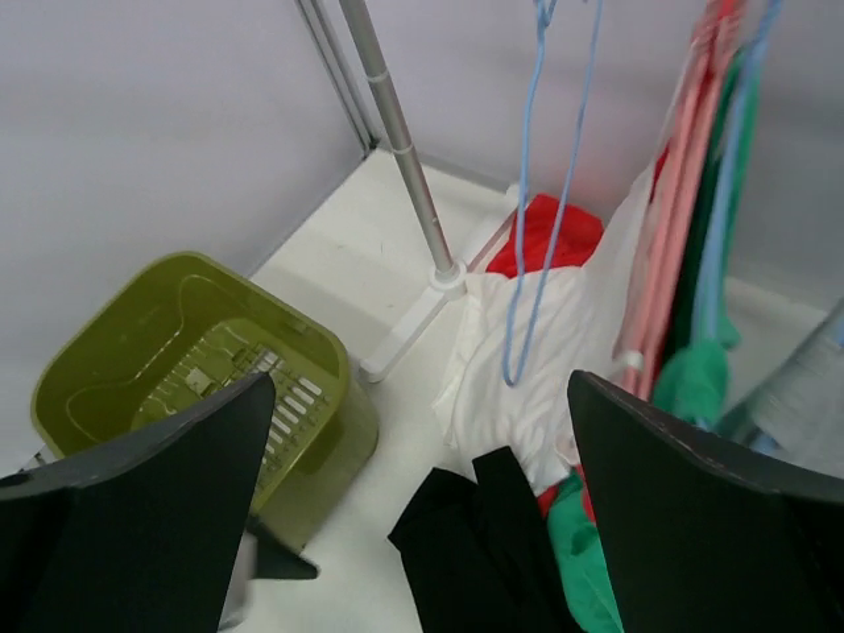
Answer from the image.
distance gripper fingertips→the black fabric garment located at column 472, row 543 (cm)?
41.6
Q: lateral offset of the adjacent green garment located at column 575, row 540 from the end effector's fingertips. I need it in cm.
right: 14.5
Say the depth of the adjacent green garment located at column 575, row 540. I need it in cm.
48.3
